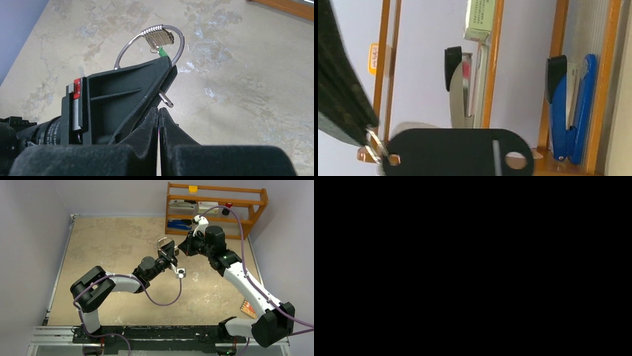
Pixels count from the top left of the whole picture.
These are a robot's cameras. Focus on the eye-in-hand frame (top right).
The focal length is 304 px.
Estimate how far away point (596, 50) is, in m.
0.413
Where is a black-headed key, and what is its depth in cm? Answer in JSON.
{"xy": [454, 160], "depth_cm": 9.4}
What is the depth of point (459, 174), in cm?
9.2
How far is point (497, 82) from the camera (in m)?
0.554
